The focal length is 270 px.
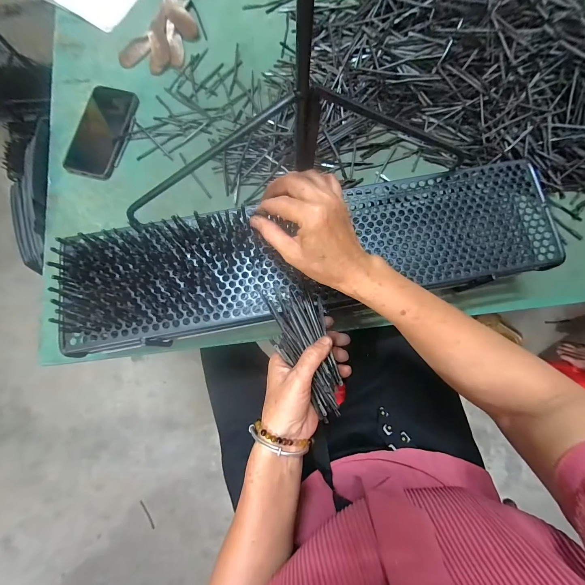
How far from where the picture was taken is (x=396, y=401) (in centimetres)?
40.2

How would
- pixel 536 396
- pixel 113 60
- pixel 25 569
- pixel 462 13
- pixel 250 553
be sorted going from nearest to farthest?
1. pixel 536 396
2. pixel 250 553
3. pixel 462 13
4. pixel 113 60
5. pixel 25 569

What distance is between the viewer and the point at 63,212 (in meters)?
0.431

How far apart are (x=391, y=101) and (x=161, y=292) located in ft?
1.565

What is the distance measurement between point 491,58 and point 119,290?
2.071 feet

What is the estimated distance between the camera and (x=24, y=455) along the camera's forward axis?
917 mm

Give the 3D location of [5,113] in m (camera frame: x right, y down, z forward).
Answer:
(-1.103, -0.689, 1.029)

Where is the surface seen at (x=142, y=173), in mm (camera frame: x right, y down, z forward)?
(-246, -195, 439)

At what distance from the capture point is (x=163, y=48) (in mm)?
481

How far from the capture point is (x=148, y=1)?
1.673ft

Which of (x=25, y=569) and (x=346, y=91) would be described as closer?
(x=346, y=91)

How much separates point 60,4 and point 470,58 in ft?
2.419

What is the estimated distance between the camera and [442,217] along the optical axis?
0.336 meters

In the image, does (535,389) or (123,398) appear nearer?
(535,389)

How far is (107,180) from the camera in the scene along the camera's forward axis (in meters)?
0.439

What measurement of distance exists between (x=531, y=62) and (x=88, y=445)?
147.0 centimetres

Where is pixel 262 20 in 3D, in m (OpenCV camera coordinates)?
(-0.057, -0.510, 0.501)

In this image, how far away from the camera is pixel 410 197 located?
1.114 ft

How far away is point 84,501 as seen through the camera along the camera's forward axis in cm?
91.6

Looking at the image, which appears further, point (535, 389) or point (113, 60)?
point (113, 60)

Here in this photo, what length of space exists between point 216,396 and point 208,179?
0.385m

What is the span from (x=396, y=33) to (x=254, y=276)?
1.601 feet

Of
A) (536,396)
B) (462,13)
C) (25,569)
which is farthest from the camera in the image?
(25,569)
